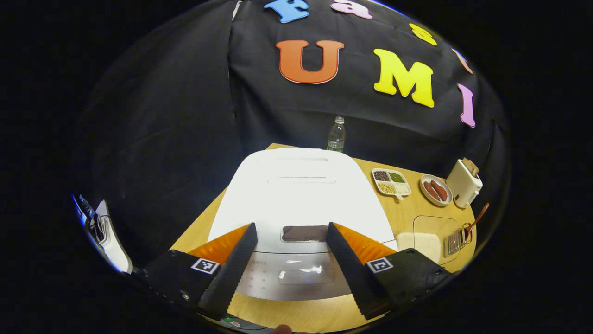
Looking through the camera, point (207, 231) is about 28.0 centimeters away.
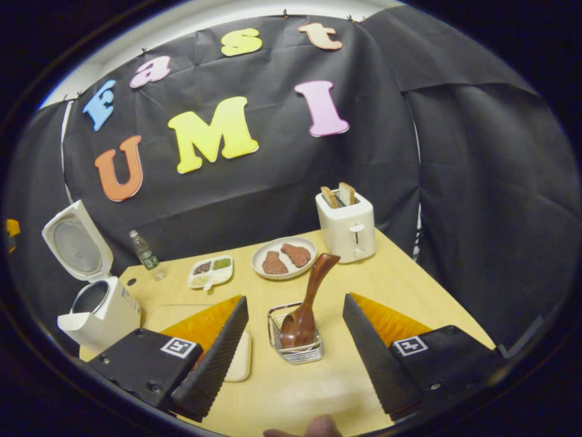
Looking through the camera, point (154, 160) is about 65.7 centimeters away.
